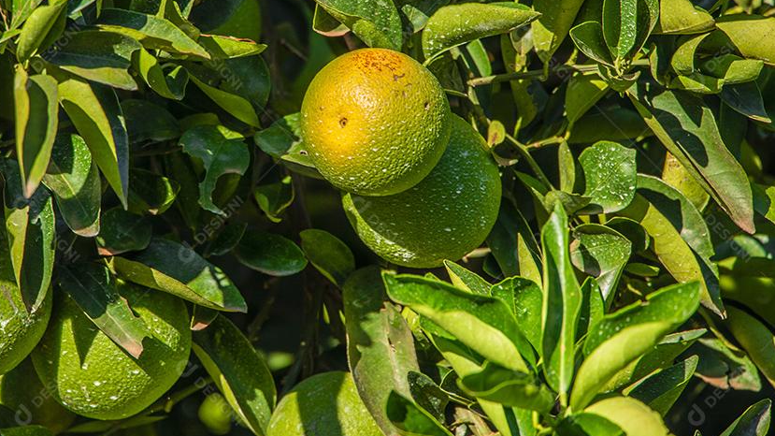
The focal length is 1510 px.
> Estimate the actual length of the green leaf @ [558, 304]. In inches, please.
~3.2 inches
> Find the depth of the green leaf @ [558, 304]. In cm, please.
~62.0 centimetres
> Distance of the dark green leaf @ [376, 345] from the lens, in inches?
~28.7 inches
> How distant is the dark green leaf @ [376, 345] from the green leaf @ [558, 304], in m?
~0.132 metres
